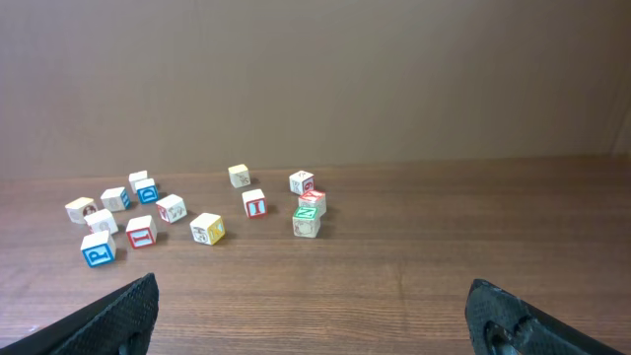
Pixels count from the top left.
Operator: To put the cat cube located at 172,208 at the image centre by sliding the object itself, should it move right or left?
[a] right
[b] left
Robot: a
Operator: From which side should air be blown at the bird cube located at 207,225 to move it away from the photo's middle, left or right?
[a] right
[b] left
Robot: a
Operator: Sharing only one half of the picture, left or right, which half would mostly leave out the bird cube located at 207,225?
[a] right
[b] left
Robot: a
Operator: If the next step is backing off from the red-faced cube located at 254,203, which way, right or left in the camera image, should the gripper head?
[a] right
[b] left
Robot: a
